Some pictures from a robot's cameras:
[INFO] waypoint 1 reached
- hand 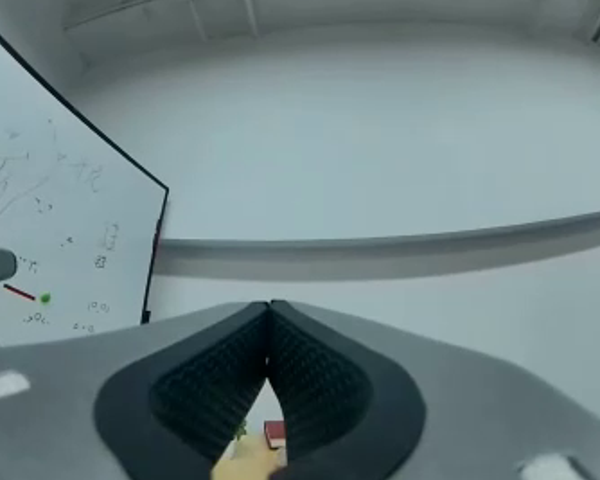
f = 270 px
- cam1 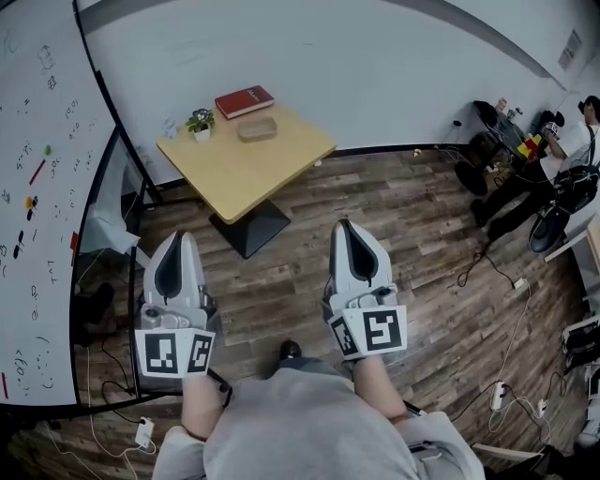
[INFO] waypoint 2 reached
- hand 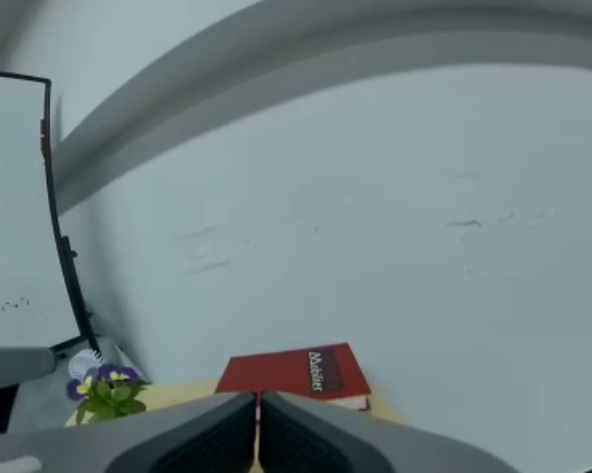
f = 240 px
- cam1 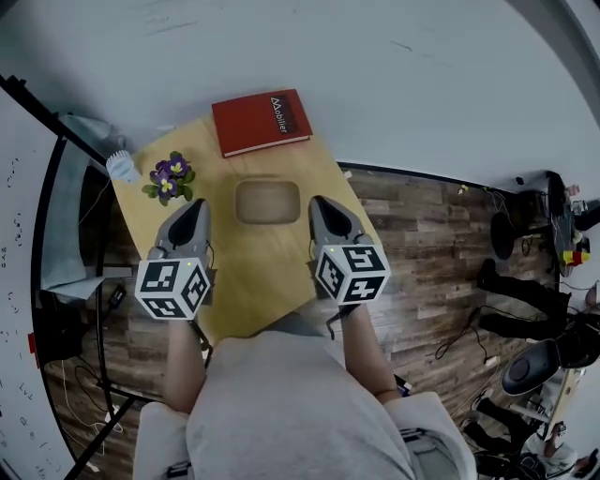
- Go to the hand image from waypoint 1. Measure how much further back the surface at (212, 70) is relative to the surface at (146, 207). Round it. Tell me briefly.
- By about 0.5 meters.
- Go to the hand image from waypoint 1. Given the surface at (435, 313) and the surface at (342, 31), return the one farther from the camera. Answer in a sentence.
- That's the surface at (342, 31).
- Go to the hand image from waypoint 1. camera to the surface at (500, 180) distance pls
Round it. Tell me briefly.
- Maybe 1.1 meters.
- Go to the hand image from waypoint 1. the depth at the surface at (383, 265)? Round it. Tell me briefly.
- 1.2 meters, roughly.
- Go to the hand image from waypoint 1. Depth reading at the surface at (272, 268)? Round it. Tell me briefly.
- Close to 1.3 meters.
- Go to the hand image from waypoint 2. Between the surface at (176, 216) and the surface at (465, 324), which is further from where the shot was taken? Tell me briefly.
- The surface at (176, 216), by depth.
